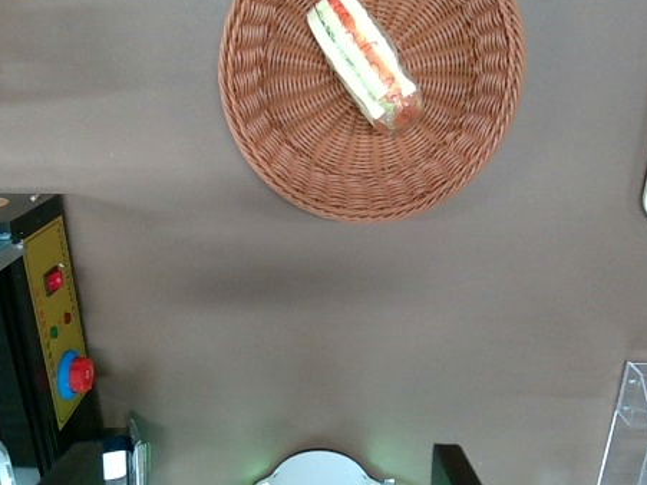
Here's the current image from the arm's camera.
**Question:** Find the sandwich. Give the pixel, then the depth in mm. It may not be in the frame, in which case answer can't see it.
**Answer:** 363,56, 522 millimeters

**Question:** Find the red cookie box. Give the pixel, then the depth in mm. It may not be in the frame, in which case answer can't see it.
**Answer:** can't see it

